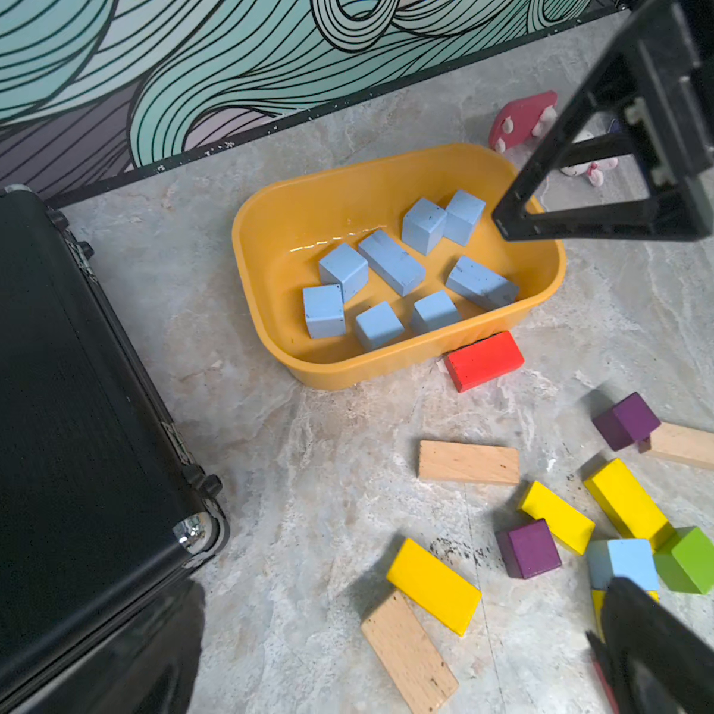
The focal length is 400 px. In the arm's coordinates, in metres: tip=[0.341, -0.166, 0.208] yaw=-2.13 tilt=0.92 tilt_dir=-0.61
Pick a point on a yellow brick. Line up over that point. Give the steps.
Yellow brick: pixel (419, 573)
Spot straight below the gripper: (382, 576)
Error right in the picture ≈ 0.025 m
Error up in the picture ≈ 0.001 m
Picture right, in the arm's axes = (cos(yaw), sin(yaw)) = (cos(-2.13), sin(-2.13)) = (-0.531, -0.848)
Picture up, in the arm's axes = (-sin(yaw), cos(yaw)) = (0.848, -0.531)
Move = error right × picture right + error up × picture up = 0.025 × (-0.531, -0.848) + 0.001 × (0.848, -0.531) = (-0.012, -0.022) m
Target = tip + move = (0.341, -0.166) + (-0.012, -0.022) = (0.329, -0.188) m
Distance to move = √((-0.012)² + (-0.022)²) = 0.025 m
Lined up before the move (within 0.02 m)? 0.025 ≥ 0.02, so no
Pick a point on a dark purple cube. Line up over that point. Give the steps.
Dark purple cube: pixel (530, 554)
Spot straight below the gripper: (382, 576)
Error right in the picture ≈ 0.097 m
Error up in the picture ≈ 0.012 m
Picture right, in the arm's axes = (cos(yaw), sin(yaw)) = (cos(-2.13), sin(-2.13)) = (-0.531, -0.848)
Picture up, in the arm's axes = (-sin(yaw), cos(yaw)) = (0.848, -0.531)
Move = error right × picture right + error up × picture up = 0.097 × (-0.531, -0.848) + 0.012 × (0.848, -0.531) = (-0.041, -0.089) m
Target = tip + move = (0.341, -0.166) + (-0.041, -0.089) = (0.300, -0.255) m
Distance to move = √((-0.041)² + (-0.089)²) = 0.098 m
Lined up before the move (within 0.02 m)? 0.098 ≥ 0.02, so no
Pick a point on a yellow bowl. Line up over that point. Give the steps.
Yellow bowl: pixel (316, 212)
Spot straight below the gripper: (382, 576)
Error right in the picture ≈ -0.065 m
Error up in the picture ≈ 0.270 m
Picture right, in the arm's axes = (cos(yaw), sin(yaw)) = (cos(-2.13), sin(-2.13)) = (-0.531, -0.848)
Picture up, in the arm's axes = (-sin(yaw), cos(yaw)) = (0.848, -0.531)
Move = error right × picture right + error up × picture up = -0.065 × (-0.531, -0.848) + 0.270 × (0.848, -0.531) = (0.263, -0.088) m
Target = tip + move = (0.341, -0.166) + (0.263, -0.088) = (0.604, -0.254) m
Distance to move = √(0.263² + (-0.088)²) = 0.277 m
Lined up before the move (within 0.02 m)? 0.277 ≥ 0.02, so no
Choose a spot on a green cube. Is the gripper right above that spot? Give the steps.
Green cube: pixel (692, 566)
Spot straight below the gripper: (382, 576)
Error right in the picture ≈ 0.208 m
Error up in the picture ≈ 0.005 m
Picture right, in the arm's axes = (cos(yaw), sin(yaw)) = (cos(-2.13), sin(-2.13)) = (-0.531, -0.848)
Picture up, in the arm's axes = (-sin(yaw), cos(yaw)) = (0.848, -0.531)
Move = error right × picture right + error up × picture up = 0.208 × (-0.531, -0.848) + 0.005 × (0.848, -0.531) = (-0.106, -0.179) m
Target = tip + move = (0.341, -0.166) + (-0.106, -0.179) = (0.235, -0.345) m
Distance to move = √((-0.106)² + (-0.179)²) = 0.208 m
Lined up (within 0.02 m)? 0.208 ≥ 0.02, so no
